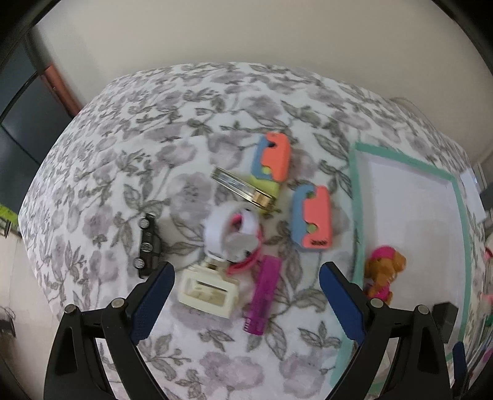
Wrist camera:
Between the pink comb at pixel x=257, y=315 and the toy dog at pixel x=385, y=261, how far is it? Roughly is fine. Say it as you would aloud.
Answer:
one hundred thirty-three millimetres
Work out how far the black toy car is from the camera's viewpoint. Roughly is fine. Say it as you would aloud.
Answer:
one hundred seventy millimetres
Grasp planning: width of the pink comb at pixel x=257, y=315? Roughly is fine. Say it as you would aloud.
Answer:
nineteen millimetres
